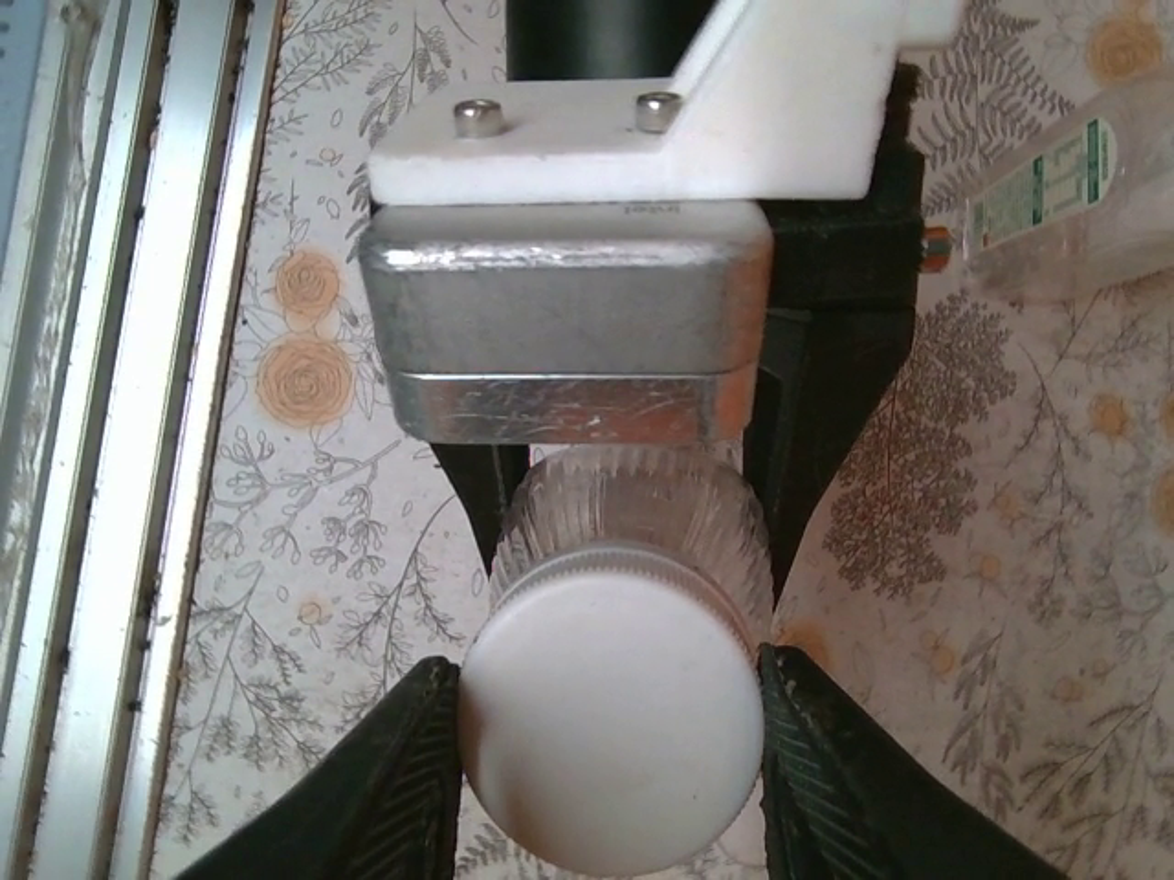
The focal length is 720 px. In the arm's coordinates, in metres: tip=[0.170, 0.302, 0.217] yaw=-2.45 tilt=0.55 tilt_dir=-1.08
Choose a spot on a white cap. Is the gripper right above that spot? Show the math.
White cap: pixel (613, 704)
Spot straight below the gripper: (604, 685)
Offset right in the picture ≈ -0.001 m
Offset up in the picture ≈ -0.001 m
Picture right, in the arm's axes = (cos(yaw), sin(yaw)) = (cos(-2.45), sin(-2.45)) = (-0.770, -0.638)
Picture up, in the arm's axes = (-sin(yaw), cos(yaw)) = (0.638, -0.770)
Move = offset right × picture right + offset up × picture up = -0.001 × (-0.770, -0.638) + (-0.001) × (0.638, -0.770) = (0.000, 0.001) m
New position = tip + move = (0.170, 0.302) + (0.000, 0.001) = (0.170, 0.303) m
Distance to move = √(0.000² + 0.001²) = 0.001 m
Lined up (within 0.02 m)? 0.001 < 0.02, so yes
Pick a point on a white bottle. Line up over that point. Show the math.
White bottle: pixel (1070, 219)
Spot straight below the gripper: (604, 685)
Offset right in the picture ≈ 0.189 m
Offset up in the picture ≈ 0.122 m
Picture right, in the arm's axes = (cos(yaw), sin(yaw)) = (cos(-2.45), sin(-2.45)) = (-0.770, -0.638)
Picture up, in the arm's axes = (-sin(yaw), cos(yaw)) = (0.638, -0.770)
Move = offset right × picture right + offset up × picture up = 0.189 × (-0.770, -0.638) + 0.122 × (0.638, -0.770) = (-0.068, -0.215) m
New position = tip + move = (0.170, 0.302) + (-0.068, -0.215) = (0.102, 0.087) m
Distance to move = √((-0.068)² + (-0.215)²) = 0.225 m
Lined up before moving (within 0.02 m)? 0.225 ≥ 0.02, so no
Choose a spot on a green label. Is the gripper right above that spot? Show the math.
Green label: pixel (1066, 178)
Spot straight below the gripper: (604, 685)
Offset right in the picture ≈ 0.188 m
Offset up in the picture ≈ 0.136 m
Picture right, in the arm's axes = (cos(yaw), sin(yaw)) = (cos(-2.45), sin(-2.45)) = (-0.770, -0.638)
Picture up, in the arm's axes = (-sin(yaw), cos(yaw)) = (0.638, -0.770)
Move = offset right × picture right + offset up × picture up = 0.188 × (-0.770, -0.638) + 0.136 × (0.638, -0.770) = (-0.058, -0.225) m
New position = tip + move = (0.170, 0.302) + (-0.058, -0.225) = (0.112, 0.077) m
Distance to move = √((-0.058)² + (-0.225)²) = 0.232 m
Lined up (within 0.02 m)? 0.232 ≥ 0.02, so no
